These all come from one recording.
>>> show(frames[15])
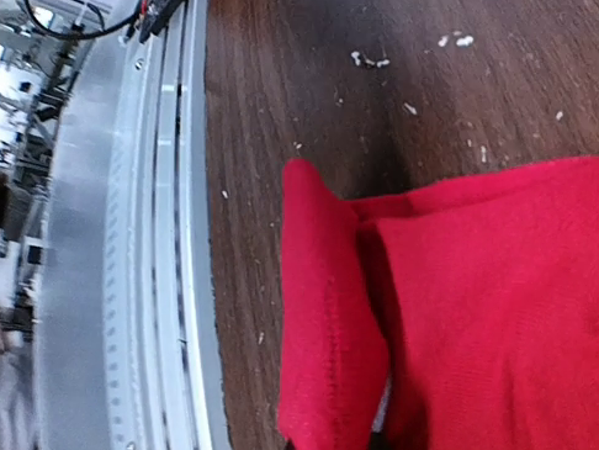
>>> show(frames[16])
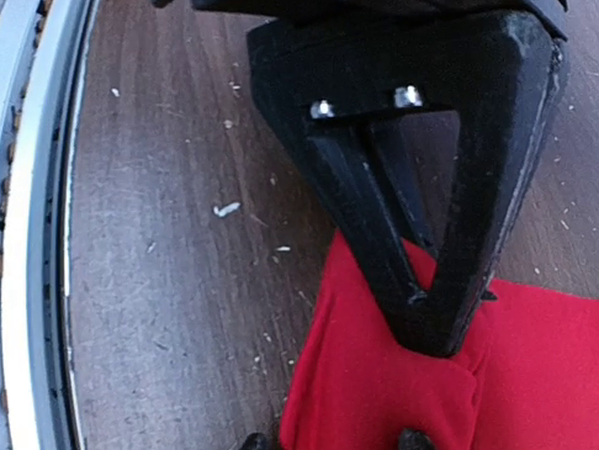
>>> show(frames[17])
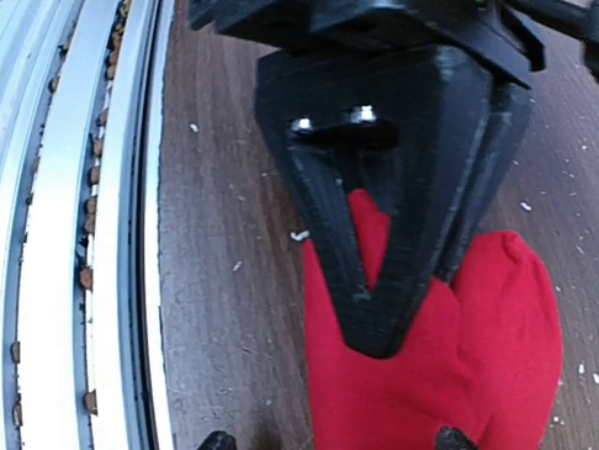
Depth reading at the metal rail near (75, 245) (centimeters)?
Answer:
14.1
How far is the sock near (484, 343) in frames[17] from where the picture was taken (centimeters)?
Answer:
12.1
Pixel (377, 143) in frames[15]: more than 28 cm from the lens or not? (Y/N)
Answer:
N
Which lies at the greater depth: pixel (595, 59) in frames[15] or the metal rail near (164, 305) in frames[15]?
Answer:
metal rail near (164, 305) in frames[15]
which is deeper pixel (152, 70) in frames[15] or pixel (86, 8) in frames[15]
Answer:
pixel (86, 8) in frames[15]
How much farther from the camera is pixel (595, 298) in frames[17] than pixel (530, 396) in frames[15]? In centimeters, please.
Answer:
8.5
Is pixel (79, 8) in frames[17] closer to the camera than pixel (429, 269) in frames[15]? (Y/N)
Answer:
N
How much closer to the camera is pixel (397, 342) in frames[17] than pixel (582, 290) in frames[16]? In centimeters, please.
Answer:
2.8
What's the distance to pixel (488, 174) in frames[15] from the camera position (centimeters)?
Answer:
8.4
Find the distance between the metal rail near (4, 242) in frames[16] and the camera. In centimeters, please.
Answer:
11.5
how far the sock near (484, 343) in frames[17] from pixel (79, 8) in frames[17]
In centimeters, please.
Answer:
26.0
